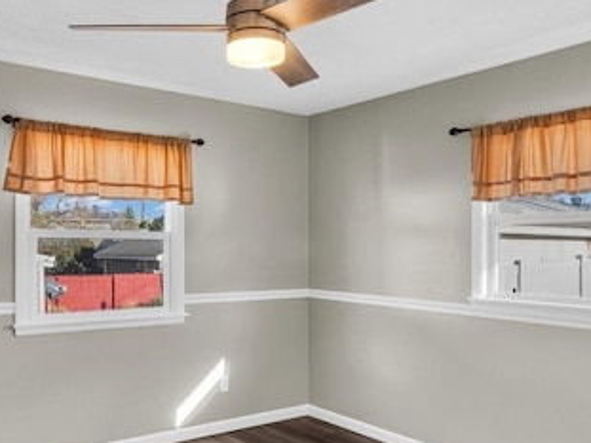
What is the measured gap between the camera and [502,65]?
371 centimetres

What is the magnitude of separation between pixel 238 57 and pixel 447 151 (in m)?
2.11

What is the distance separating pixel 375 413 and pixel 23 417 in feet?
7.81

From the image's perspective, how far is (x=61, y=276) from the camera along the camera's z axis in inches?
144

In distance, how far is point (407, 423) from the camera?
412cm

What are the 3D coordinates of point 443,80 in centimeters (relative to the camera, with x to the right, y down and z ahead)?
(93, -90, 401)

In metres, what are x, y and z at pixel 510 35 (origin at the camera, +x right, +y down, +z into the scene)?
(1.11, -0.98, 3.32)

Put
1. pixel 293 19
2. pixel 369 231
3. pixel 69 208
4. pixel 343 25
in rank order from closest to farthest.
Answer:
1. pixel 293 19
2. pixel 343 25
3. pixel 69 208
4. pixel 369 231

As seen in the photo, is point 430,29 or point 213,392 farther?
point 213,392

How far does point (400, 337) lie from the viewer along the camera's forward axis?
4209 mm

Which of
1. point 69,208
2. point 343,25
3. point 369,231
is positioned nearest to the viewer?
point 343,25

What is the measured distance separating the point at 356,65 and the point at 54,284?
2301 millimetres

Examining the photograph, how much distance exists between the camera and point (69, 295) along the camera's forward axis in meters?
3.68

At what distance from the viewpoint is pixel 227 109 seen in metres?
4.45

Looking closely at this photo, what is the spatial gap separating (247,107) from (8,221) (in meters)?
1.99

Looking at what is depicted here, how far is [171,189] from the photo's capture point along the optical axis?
3.99 metres

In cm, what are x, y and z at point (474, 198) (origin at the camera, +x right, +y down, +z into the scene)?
(105, -13, 372)

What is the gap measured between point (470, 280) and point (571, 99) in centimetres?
116

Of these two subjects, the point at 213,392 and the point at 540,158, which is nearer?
the point at 540,158

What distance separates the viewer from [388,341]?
428 cm

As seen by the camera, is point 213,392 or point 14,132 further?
point 213,392

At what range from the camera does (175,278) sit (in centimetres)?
413

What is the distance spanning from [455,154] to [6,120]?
2749 millimetres
